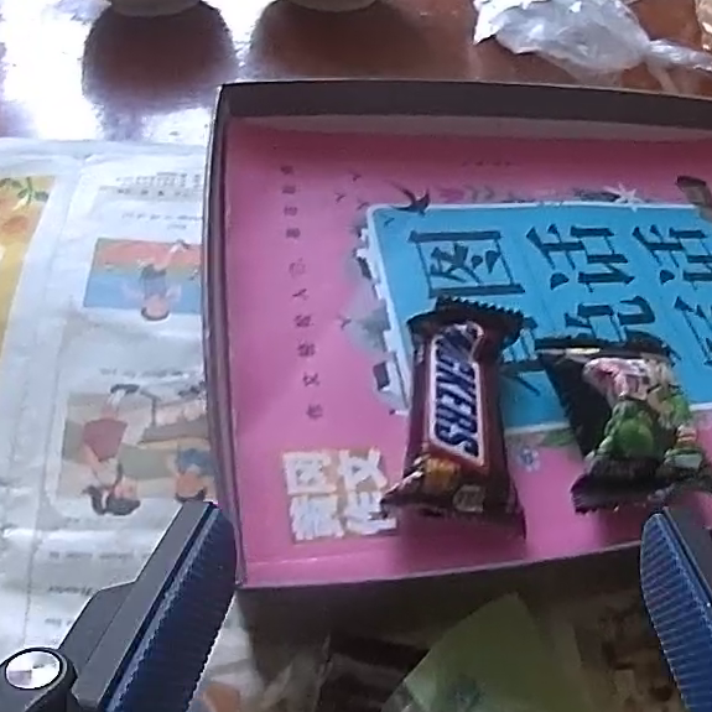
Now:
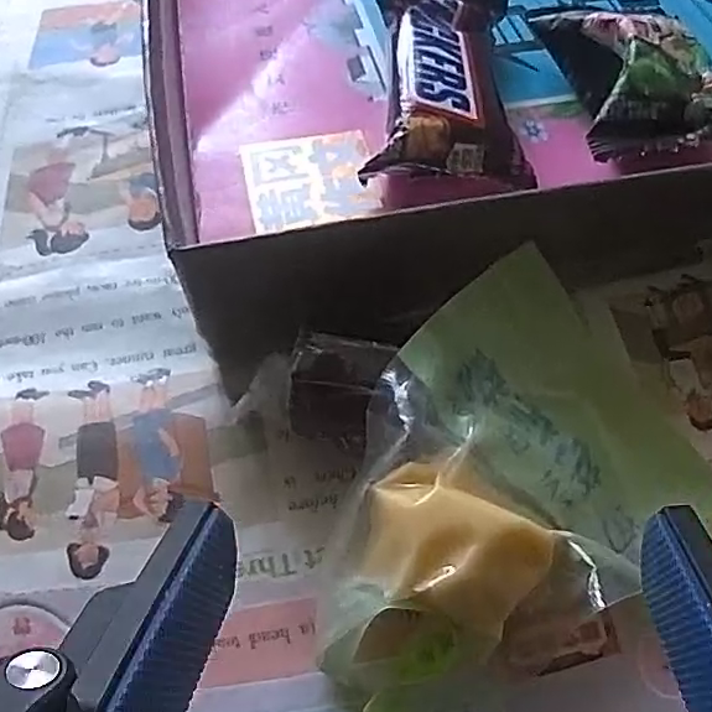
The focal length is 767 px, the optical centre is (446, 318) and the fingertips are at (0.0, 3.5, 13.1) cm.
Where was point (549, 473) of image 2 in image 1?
out of view
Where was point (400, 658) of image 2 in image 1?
out of view
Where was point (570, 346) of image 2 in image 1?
[535, 667]
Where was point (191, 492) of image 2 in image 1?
out of view
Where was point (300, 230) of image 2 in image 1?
[335, 574]
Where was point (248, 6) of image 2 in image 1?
[290, 289]
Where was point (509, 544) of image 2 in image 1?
out of view
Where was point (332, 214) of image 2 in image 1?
[357, 544]
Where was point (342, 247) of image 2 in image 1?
[367, 596]
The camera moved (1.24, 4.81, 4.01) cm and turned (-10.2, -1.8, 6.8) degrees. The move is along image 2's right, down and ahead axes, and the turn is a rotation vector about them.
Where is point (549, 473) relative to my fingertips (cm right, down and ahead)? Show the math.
Same point in image 1: out of view, so can't triangulate
Depth by eye ≈ 13.7 cm
Right of the camera = (x - centre x) × depth / focal length = (549 - 446) × 13.7 / 767 = 1.8 cm
Down from the camera = (y - centre y) × depth / focal length = (473 - 318) × 13.7 / 767 = 2.8 cm
Offset = (right, down, depth) - fingertips = (1.8, 2.8, 13.7) - (0.0, 3.5, 13.1) = (1.8, -0.7, 0.6) cm
Between the fingers? maybe
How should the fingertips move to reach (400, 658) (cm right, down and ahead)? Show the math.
Same point in image 1: out of view, so can't triangulate
Depth by eye ≈ 11.8 cm
Right of the camera ≈ -0.8 cm
Down from the camera ≈ 5.6 cm
Offset = (right, down, depth) - fingertips = (-0.8, 5.6, 11.8) - (0.0, 3.5, 13.1) = (-0.8, 2.1, -1.3) cm
Between the fingers? maybe
